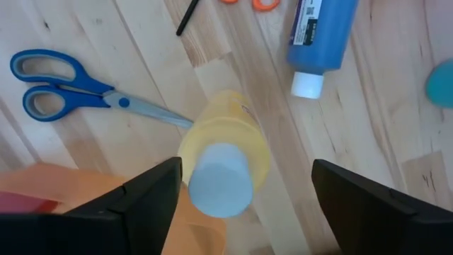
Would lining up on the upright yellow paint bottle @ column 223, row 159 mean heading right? No
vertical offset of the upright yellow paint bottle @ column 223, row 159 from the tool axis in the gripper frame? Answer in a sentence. The gripper's vertical error to the upright yellow paint bottle @ column 223, row 159, expressed in its own frame, is 0.9 cm up.
